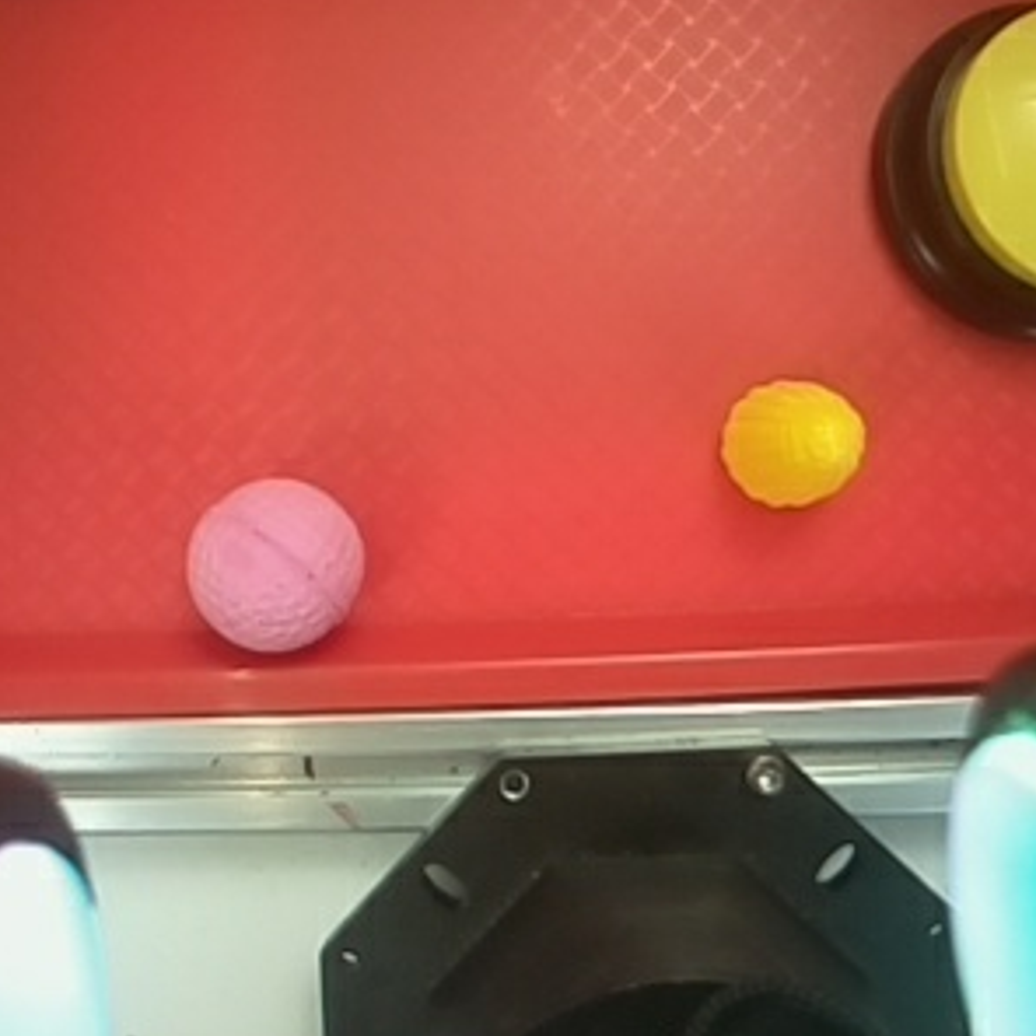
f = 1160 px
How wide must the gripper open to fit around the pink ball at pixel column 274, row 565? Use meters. Probably around 0.040 m.
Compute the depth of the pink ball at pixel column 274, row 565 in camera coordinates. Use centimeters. The pink ball at pixel column 274, row 565 sits about 26.3 cm away.
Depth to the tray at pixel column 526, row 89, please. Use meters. 0.301 m or so.
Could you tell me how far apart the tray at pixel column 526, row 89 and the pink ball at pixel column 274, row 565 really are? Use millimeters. My estimate is 138 mm.
